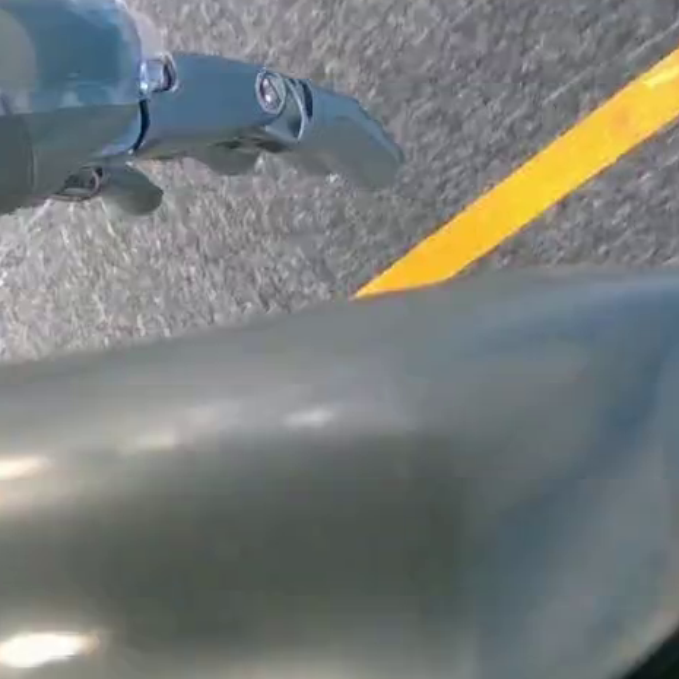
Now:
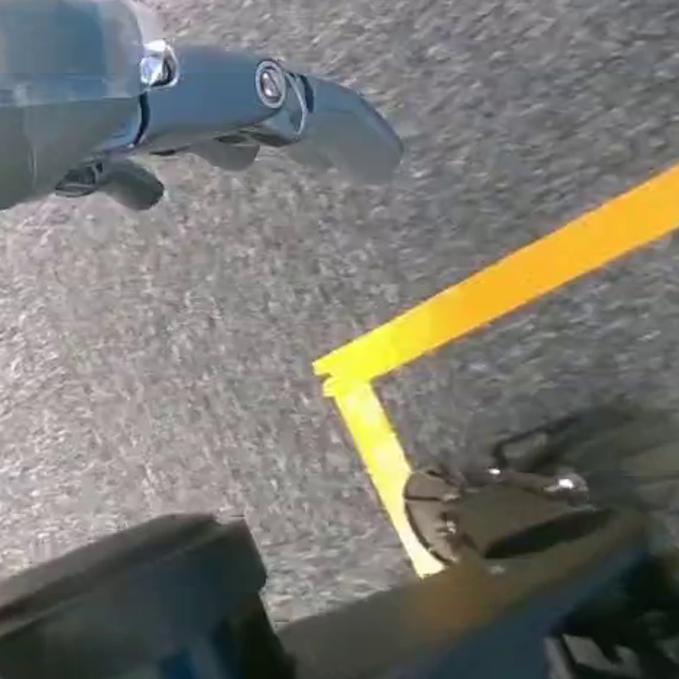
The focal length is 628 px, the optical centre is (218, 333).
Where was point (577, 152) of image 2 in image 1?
[466, 143]
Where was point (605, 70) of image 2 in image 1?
[479, 68]
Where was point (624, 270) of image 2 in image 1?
[520, 243]
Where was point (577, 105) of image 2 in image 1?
[461, 101]
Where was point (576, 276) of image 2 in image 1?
[482, 253]
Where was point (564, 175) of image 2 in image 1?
[458, 165]
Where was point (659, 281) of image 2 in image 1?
[552, 249]
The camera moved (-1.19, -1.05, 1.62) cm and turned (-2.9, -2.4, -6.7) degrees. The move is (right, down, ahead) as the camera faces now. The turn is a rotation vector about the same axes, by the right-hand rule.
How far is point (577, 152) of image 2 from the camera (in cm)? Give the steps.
Match in image 1: (466, 143)
Lens distortion: small
Corrected for the turn = (466, 143) rotated by (2.9, 2.4, 6.7) degrees = (524, 137)
Disparity in x = 524 - 577 = -53 px
Pixels from centre = 524 - 218 = 306 px
Depth = (focal length * move right - pixels from centre * move ahead) / disparity = (628 * (-1.19) - 306 * 1.62) / (-53) = (-747.32 - 495.72) / (-53) = -1243.04 / (-53) = 23.5 cm
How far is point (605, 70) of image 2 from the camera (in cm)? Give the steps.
Match in image 1: (479, 68)
Lens distortion: small
Corrected for the turn = (479, 68) rotated by (2.9, 2.4, 6.7) degrees = (549, 60)
Disparity in x = 549 - 605 = -56 px
Pixels from centre = 549 - 218 = 331 px
Depth = (focal length * move right - pixels from centre * move ahead) / disparity = (628 * (-1.19) - 331 * 1.62) / (-56) = (-747.32 - 536.22) / (-56) = -1283.54 / (-56) = 22.9 cm
